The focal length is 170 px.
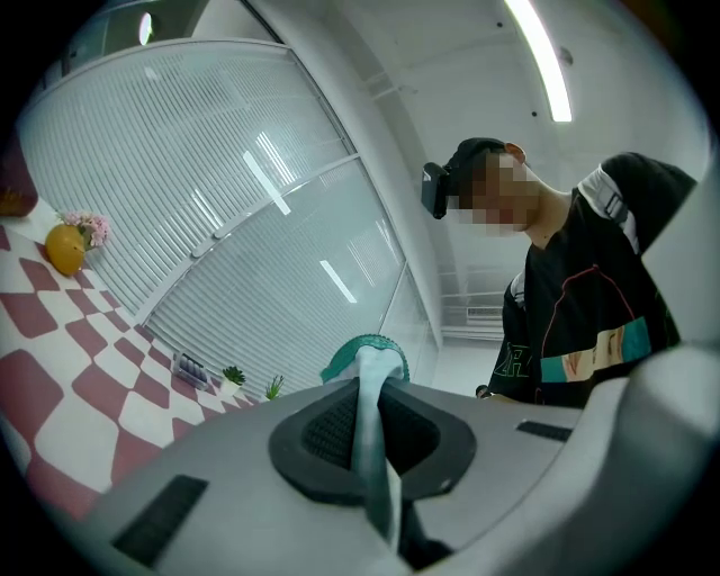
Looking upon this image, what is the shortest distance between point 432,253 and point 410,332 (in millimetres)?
1480

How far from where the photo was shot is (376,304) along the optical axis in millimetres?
1262

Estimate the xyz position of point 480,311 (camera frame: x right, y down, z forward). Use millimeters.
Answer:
(2073, 370, 2576)

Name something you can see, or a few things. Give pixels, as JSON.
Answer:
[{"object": "cloth", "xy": [362, 350]}]

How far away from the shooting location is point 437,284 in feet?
9.15

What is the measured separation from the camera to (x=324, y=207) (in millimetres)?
873

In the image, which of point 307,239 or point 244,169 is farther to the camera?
point 307,239

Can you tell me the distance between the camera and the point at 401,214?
164.7 cm

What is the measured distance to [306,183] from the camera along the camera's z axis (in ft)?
2.51

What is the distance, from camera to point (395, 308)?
149.9 centimetres

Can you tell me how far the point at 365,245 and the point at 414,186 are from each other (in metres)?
1.58

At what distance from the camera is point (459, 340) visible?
10.496ft

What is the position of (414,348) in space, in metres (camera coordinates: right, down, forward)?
(0.631, 0.690, 1.895)

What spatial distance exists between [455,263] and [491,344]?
1.88m

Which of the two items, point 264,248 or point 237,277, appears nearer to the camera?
point 237,277

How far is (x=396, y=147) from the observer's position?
67.74 inches

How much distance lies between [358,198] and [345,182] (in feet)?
0.48

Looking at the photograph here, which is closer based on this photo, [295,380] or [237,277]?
[237,277]
